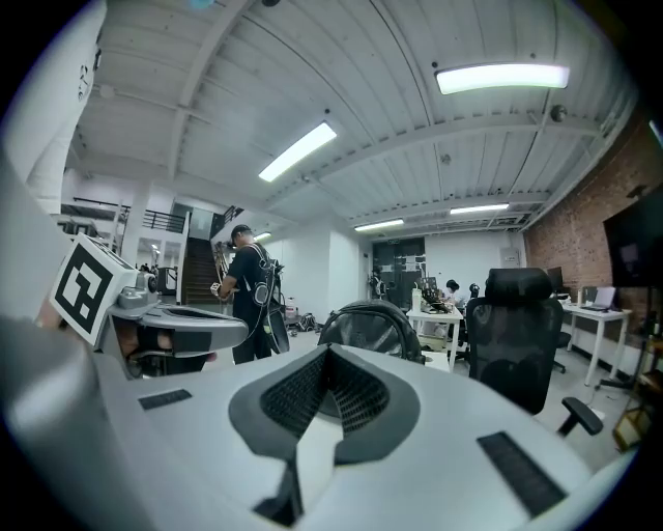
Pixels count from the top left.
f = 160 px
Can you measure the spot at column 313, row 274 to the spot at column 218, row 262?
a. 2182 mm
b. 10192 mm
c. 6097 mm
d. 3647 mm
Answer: d
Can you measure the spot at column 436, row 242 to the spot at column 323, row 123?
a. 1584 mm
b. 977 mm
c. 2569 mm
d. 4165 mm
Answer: d
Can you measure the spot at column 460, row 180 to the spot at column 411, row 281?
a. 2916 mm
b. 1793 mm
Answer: a
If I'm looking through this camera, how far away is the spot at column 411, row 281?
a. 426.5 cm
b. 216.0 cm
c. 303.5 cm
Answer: a
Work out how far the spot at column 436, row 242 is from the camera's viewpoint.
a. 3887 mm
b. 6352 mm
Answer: a
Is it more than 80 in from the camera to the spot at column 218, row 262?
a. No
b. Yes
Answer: b
